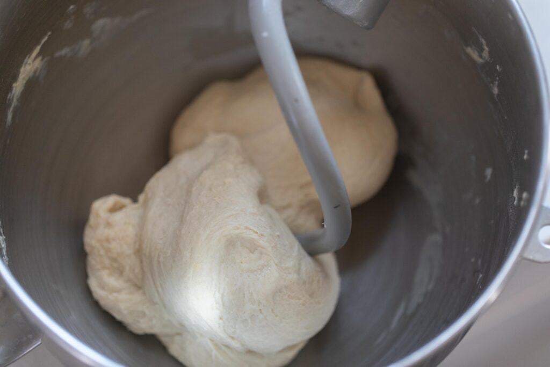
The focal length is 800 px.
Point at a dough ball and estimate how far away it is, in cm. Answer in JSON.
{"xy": [277, 146], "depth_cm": 41.7}
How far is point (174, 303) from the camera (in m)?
0.370
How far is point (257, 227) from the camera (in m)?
0.363
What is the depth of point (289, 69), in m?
0.314
